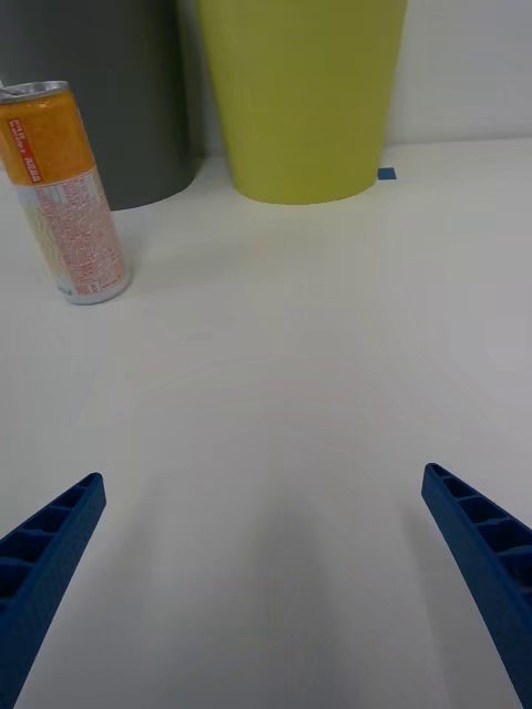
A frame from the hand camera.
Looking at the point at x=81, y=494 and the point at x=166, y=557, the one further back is the point at x=166, y=557.
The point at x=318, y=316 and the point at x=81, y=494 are 7.4 inches apart.
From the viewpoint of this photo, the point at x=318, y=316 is 11.1 inches away.
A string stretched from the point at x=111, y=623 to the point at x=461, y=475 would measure 5.8 inches.
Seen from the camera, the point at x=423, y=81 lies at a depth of 19.7 inches.
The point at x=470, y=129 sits 21.0 inches from the camera.
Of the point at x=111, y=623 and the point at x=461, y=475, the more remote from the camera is the point at x=461, y=475.
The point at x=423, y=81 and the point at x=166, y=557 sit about 22.3 inches from each other.
